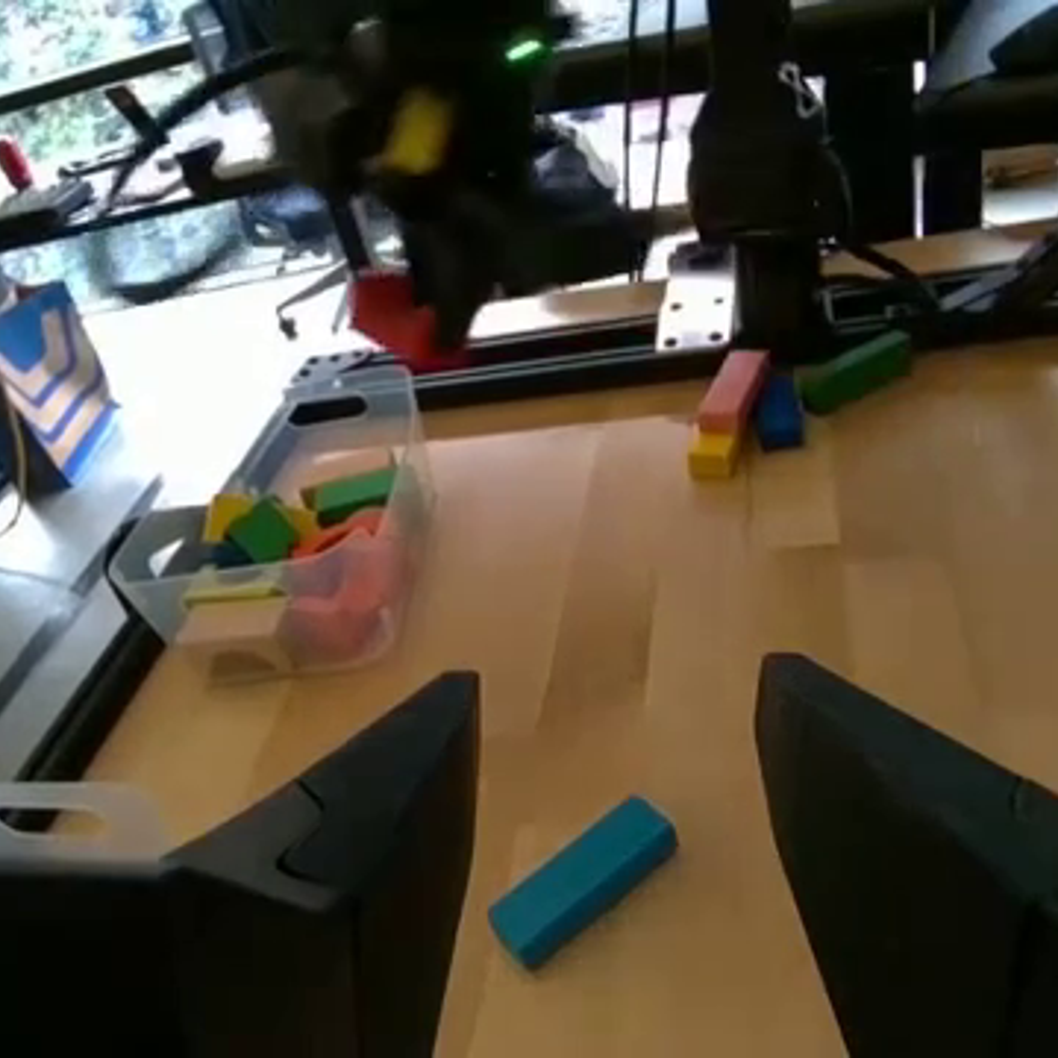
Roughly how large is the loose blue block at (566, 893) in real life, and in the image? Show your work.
True span: about 7.7 cm
Edges: (504, 945), (663, 815)
Span in pixels = sqrt((663 - 504)^2 + (945 - 815)^2) = 205 px
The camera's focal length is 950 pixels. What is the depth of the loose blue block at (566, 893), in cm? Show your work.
Depth = focal length * true span / span in pixels = 950 * 7.7 / 205 = 35.7 cm
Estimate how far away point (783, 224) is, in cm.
56.9
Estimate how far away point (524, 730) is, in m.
0.441
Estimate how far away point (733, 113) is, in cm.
54.5
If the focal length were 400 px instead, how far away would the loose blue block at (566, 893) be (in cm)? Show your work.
Depth = focal length * true span / span in pixels = 400 * 7.7 / 205 = 15.0 cm
